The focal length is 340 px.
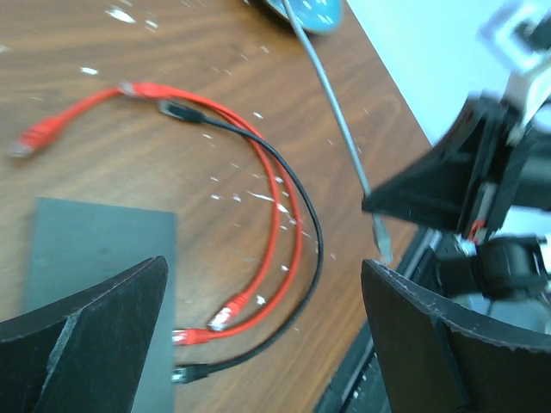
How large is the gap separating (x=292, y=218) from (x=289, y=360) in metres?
0.15

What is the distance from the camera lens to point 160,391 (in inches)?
9.52

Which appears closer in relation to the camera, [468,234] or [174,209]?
[468,234]

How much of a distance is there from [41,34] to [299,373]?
394mm

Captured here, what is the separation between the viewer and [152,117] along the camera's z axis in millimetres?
324

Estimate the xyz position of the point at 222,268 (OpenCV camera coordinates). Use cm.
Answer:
(-5.7, 5.8, 32.5)

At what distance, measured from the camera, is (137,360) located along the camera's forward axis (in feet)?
0.39

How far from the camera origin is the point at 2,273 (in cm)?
22.5

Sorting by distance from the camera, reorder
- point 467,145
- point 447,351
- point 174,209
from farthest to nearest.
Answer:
1. point 174,209
2. point 467,145
3. point 447,351

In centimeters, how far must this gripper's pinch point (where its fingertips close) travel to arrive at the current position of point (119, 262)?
15.1

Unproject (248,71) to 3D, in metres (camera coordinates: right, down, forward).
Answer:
(-0.041, -0.172, 0.419)

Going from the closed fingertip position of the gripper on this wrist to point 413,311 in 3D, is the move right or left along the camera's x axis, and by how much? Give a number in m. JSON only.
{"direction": "right", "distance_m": 0.044}

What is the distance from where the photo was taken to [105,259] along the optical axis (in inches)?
9.58

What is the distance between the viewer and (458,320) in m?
0.08

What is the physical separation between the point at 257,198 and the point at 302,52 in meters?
0.26

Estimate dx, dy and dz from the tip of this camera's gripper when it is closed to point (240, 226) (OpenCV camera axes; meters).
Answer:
(-0.034, -0.006, 0.202)

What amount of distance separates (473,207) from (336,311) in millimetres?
211

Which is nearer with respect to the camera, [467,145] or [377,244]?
[467,145]

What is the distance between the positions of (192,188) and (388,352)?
0.848 feet

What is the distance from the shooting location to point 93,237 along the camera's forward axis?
24.2 cm

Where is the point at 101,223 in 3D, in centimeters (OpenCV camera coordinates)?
(-13.4, 1.0, 24.8)

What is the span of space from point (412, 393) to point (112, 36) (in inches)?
14.72

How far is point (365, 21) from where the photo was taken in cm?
65.1

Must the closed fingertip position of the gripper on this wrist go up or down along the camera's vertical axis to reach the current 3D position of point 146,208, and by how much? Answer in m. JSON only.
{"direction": "up", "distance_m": 0.025}

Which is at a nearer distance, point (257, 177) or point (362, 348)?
point (257, 177)

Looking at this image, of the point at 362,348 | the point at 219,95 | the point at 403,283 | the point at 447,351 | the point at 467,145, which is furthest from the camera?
the point at 362,348

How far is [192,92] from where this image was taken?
36.0 cm
